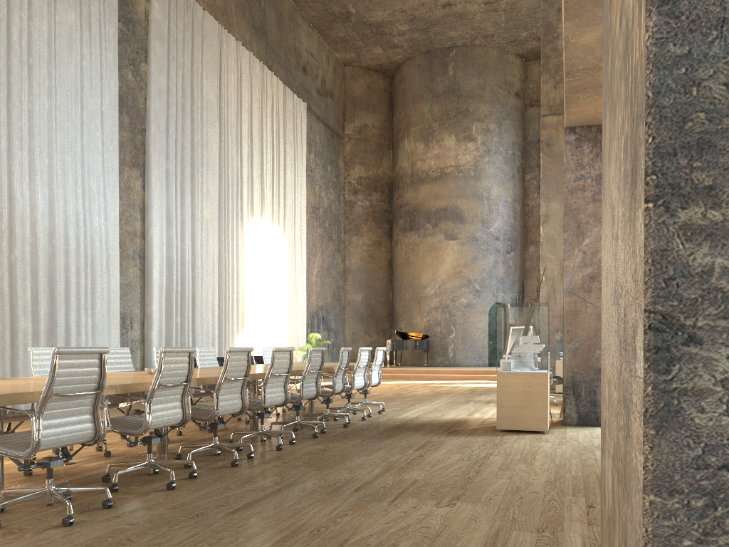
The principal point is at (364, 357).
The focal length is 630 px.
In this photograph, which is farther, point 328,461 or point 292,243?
point 292,243

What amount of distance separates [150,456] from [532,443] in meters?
3.90

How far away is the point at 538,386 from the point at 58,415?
17.5ft

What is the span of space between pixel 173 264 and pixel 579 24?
31.4 feet

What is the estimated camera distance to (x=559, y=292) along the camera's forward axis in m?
14.8

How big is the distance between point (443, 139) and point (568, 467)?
62.0 ft

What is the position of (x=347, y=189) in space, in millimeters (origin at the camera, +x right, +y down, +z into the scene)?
(-629, -6324, 23515)

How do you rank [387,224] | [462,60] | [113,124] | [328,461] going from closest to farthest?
[328,461] → [113,124] → [462,60] → [387,224]

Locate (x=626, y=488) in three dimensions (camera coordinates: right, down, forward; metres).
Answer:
(0.43, 0.21, 1.02)

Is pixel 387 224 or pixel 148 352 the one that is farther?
pixel 387 224

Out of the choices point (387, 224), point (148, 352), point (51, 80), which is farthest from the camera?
point (387, 224)

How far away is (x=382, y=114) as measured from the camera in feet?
79.1

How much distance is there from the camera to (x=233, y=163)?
1539 centimetres

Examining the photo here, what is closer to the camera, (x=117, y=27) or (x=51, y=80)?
(x=51, y=80)

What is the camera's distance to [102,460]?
565cm

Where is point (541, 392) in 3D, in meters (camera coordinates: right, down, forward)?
(2.08, 0.40, 7.35)

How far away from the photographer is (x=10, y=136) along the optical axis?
30.5ft

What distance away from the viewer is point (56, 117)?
10104 millimetres

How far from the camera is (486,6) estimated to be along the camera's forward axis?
1932 cm

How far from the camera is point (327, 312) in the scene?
21920mm

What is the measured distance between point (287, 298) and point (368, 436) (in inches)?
456

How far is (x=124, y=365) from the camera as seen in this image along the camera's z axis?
22.5 ft

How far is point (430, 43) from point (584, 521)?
70.8 feet
